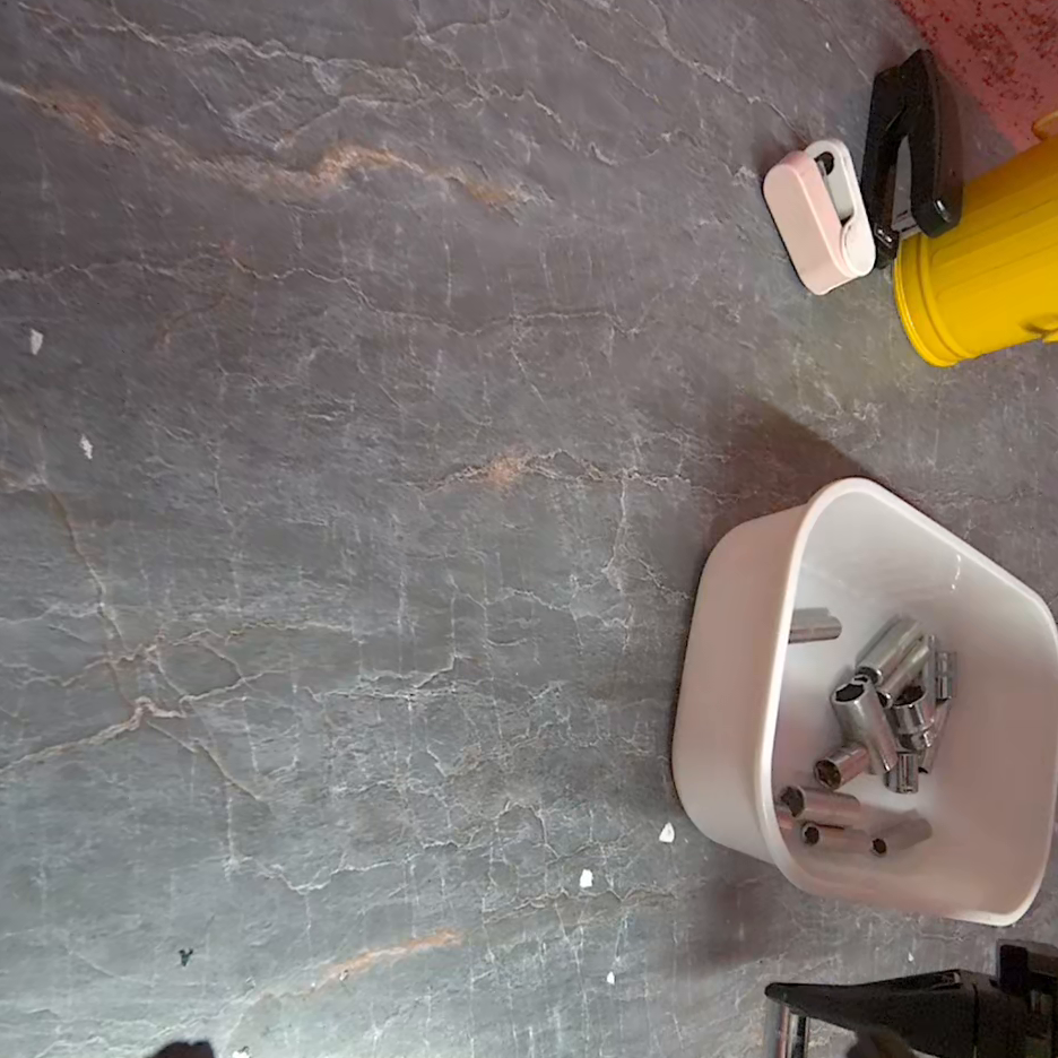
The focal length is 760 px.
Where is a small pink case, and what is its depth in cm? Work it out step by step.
Location: (814, 216)
Opposite edges: (780, 235), (861, 199)
Size in pixels = sqrt((861 - 780)^2 + (235 - 199)^2) = 89 px
Physical size: about 4.4 cm
Depth = focal length * physical size / size in pixels = 760 * 4.4 / 89 = 37.6 cm
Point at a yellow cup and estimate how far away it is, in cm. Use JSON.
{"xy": [1025, 265], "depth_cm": 39.7}
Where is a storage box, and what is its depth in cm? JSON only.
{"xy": [695, 722], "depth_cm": 32.6}
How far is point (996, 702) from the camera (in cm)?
44.5
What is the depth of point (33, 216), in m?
0.214
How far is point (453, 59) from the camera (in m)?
0.289
